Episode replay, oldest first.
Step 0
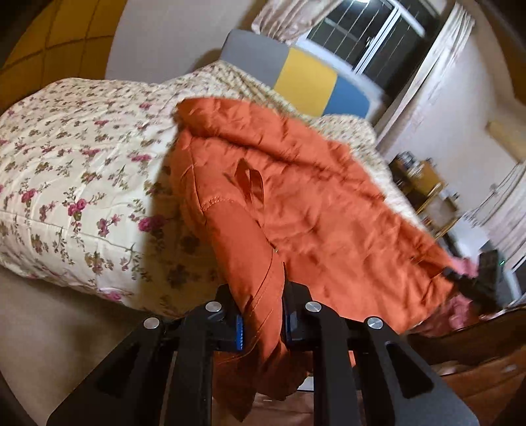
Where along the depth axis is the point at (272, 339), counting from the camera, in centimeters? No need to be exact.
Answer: 7
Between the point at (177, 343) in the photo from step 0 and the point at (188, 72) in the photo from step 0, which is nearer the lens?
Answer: point at (177, 343) in the photo from step 0
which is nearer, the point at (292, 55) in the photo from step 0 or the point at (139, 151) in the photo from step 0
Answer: point at (139, 151) in the photo from step 0
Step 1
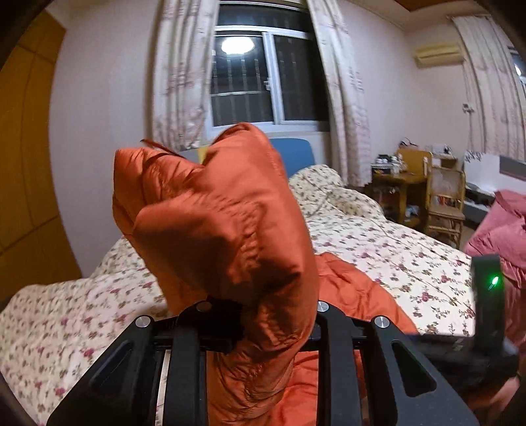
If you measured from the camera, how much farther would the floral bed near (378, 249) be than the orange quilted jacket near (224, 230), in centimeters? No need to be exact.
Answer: 43
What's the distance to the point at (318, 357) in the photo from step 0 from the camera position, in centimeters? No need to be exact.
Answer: 5
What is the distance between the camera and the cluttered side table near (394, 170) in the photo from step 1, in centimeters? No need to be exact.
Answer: 153
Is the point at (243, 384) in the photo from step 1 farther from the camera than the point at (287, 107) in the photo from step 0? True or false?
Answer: False.
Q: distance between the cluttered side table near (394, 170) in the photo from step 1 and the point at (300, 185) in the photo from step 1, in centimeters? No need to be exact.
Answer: 104
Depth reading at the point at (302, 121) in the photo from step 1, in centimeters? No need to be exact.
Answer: 154
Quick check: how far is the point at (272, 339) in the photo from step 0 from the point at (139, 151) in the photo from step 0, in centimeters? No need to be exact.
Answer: 31
